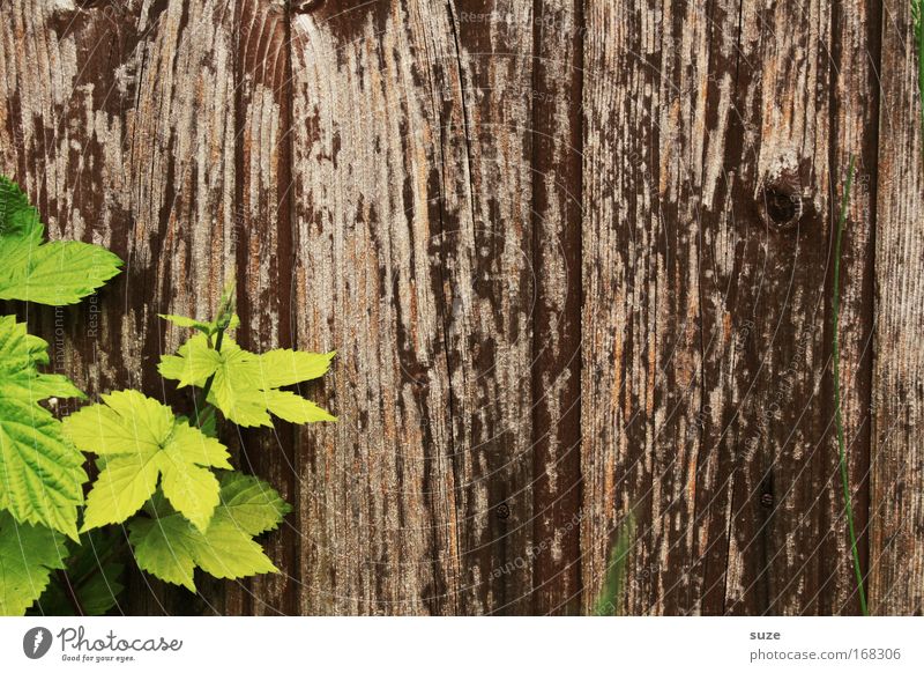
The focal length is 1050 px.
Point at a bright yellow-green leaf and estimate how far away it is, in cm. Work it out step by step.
Position in the image: (250, 381)
Opposite edges: (162, 360), (335, 418)
Size in pixels = sqrt((335 - 162)^2 + (418 - 360)^2) = 182 px
Physical size ≈ 7.9 cm
Depth = focal length * physical size / size in pixels = 1050 * 7.9 / 182 = 45.6 cm
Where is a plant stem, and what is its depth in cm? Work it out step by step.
Position in the image: (836, 394)
Opposite edges: (850, 158), (864, 613)
Size in pixels = sqrt((864 - 850)^2 + (613 - 158)^2) = 455 px
Physical size ≈ 21.1 cm
Depth = focal length * physical size / size in pixels = 1050 * 21.1 / 455 = 48.7 cm
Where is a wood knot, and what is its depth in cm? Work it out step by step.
Position in the image: (782, 202)
Opposite edges: (780, 230), (784, 175)
Size in pixels = sqrt((784 - 780)^2 + (230 - 175)^2) = 55 px
Physical size ≈ 2.5 cm
Depth = focal length * physical size / size in pixels = 1050 * 2.5 / 55 = 47.7 cm
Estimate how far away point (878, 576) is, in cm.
50.0
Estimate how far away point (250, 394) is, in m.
0.447
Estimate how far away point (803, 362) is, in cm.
49.0
